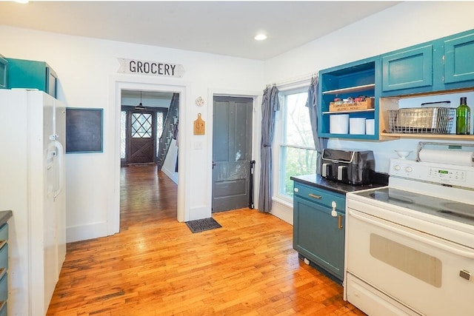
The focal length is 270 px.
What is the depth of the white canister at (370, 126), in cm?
261.7
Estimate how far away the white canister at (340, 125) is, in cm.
286.3
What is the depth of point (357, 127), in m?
2.709
